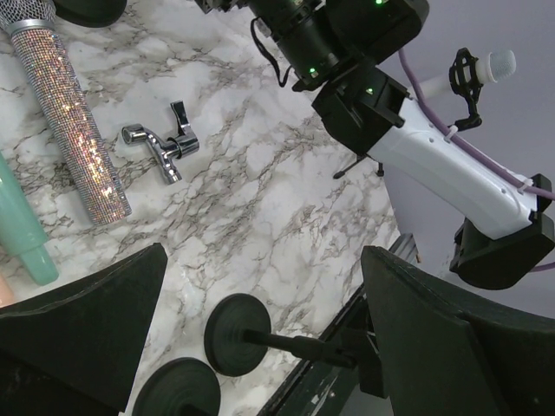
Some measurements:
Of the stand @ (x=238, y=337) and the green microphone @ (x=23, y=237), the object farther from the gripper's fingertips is the stand.
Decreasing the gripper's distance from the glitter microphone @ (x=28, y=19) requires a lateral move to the left.
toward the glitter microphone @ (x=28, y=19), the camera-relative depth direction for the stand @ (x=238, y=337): closer
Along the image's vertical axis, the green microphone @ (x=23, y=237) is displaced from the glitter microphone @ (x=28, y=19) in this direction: down.
